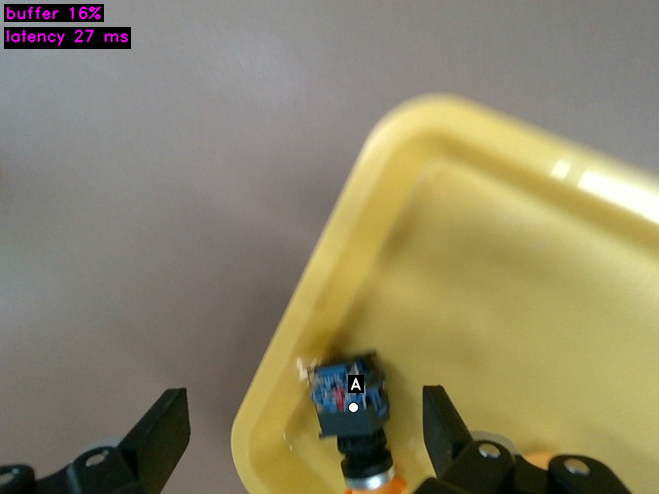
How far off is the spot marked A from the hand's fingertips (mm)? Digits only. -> 62
